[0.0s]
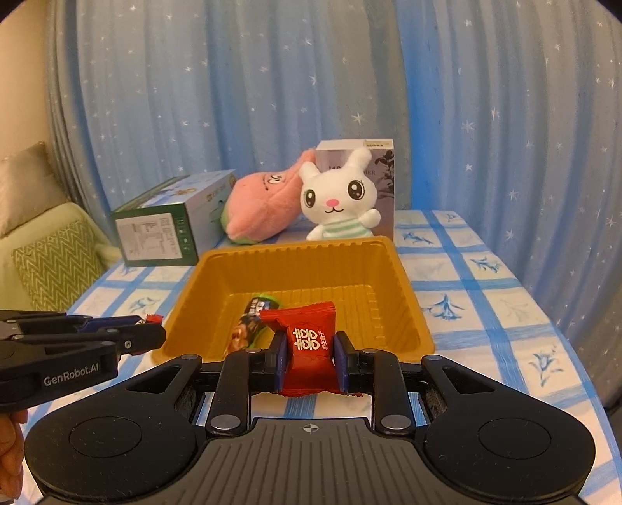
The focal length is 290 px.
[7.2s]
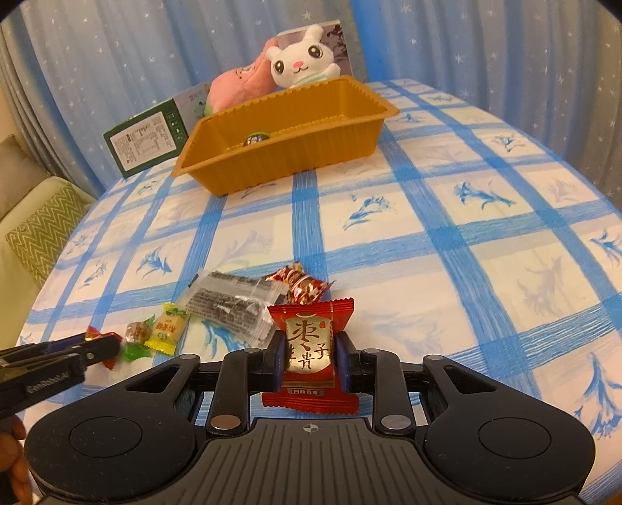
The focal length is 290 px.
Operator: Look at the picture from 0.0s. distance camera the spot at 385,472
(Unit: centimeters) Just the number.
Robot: 4.2
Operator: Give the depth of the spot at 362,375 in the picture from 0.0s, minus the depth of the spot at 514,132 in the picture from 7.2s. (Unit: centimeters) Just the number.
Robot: -23.5
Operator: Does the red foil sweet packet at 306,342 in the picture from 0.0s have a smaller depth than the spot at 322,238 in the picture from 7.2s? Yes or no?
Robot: Yes
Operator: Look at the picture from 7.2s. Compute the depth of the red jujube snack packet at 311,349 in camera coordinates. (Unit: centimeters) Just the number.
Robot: 13.0
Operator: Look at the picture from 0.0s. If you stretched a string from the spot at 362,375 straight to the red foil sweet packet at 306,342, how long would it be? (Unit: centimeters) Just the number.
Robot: 4.5
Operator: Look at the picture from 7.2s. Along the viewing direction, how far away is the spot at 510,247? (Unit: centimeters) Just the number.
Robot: 19.7
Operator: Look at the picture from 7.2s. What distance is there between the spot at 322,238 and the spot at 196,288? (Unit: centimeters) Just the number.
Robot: 11.6
